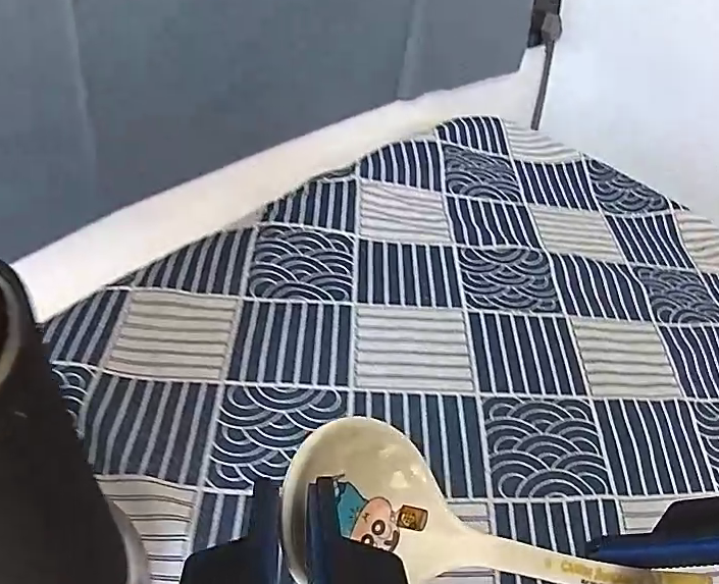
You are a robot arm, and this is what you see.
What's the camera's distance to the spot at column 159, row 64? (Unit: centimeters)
42.5
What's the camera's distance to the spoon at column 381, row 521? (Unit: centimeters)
13.5
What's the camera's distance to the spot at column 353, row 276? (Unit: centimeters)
44.5
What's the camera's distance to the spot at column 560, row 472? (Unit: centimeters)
33.0
